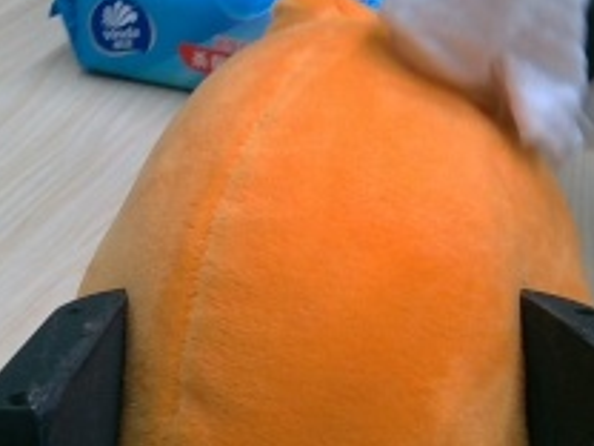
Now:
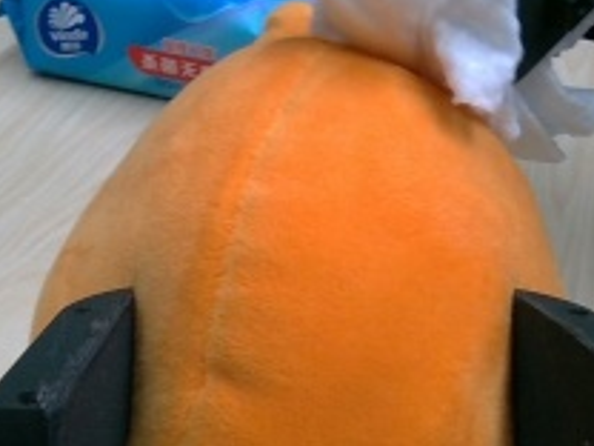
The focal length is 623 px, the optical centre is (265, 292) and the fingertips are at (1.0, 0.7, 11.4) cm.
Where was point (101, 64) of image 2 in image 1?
[151, 61]
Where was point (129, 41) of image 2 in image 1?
[181, 39]
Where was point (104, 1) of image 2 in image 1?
[157, 0]
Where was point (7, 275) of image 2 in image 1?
[70, 264]
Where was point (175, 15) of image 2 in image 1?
[226, 13]
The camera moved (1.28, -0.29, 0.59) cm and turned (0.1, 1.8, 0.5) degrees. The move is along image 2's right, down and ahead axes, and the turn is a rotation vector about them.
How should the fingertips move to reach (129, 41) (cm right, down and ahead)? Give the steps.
Same point in image 1: (181, 39)
Lens distortion: small
Corrected for the turn = (181, 39) rotated by (-0.1, -1.8, -0.5) degrees = (159, 40)
Shift in x = 159 - 129 = 30 px
Pixels from centre = 159 - 265 = -106 px
Depth = (focal length * move right - pixels from centre * move ahead) / shift = (623 * 1.28 - (-106) * 0.59) / 30 = (797.44 - (-62.54)) / 30 = 859.98 / 30 = 28.7 cm
Right of the camera = (x - centre x) * depth / focal length = (129 - 265) * 28.7 / 623 = -6.3 cm
Down from the camera = (y - centre y) * depth / focal length = (41 - 292) * 28.7 / 623 = -11.6 cm
From the fingertips = (right, down, depth) - fingertips = (-6.3, -11.6, 28.7) - (1.0, 0.7, 11.4) = (-7.3, -12.3, 17.3) cm
Between the fingers? no
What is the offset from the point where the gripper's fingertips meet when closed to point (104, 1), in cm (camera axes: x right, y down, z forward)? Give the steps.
Same point in image 1: (157, 0)
Lens distortion: small
Corrected for the turn = (157, 0) rotated by (-0.1, -1.8, -0.5) degrees = (134, 1)
Shift in x = 134 - 104 = 30 px
Pixels from centre = 134 - 265 = -131 px
Depth = (focal length * move right - pixels from centre * move ahead) / shift = (623 * 1.28 - (-131) * 0.59) / 30 = (797.44 - (-77.29)) / 30 = 874.73 / 30 = 29.2 cm
Right of the camera = (x - centre x) * depth / focal length = (104 - 265) * 29.2 / 623 = -7.5 cm
Down from the camera = (y - centre y) * depth / focal length = (1 - 292) * 29.2 / 623 = -13.6 cm
From the fingertips = (right, down, depth) - fingertips = (-7.5, -13.6, 29.2) - (1.0, 0.7, 11.4) = (-8.5, -14.3, 17.8) cm
Between the fingers? no
